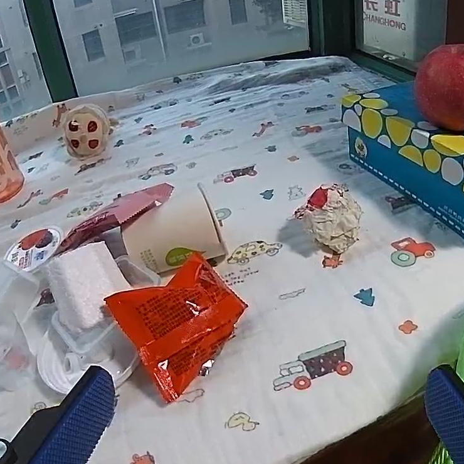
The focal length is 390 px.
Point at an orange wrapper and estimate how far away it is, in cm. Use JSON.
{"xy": [178, 325], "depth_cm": 26.3}
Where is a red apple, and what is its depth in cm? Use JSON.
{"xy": [456, 87], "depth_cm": 28.4}
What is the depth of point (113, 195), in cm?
47.4
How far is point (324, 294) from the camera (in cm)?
31.1
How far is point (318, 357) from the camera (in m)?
0.267
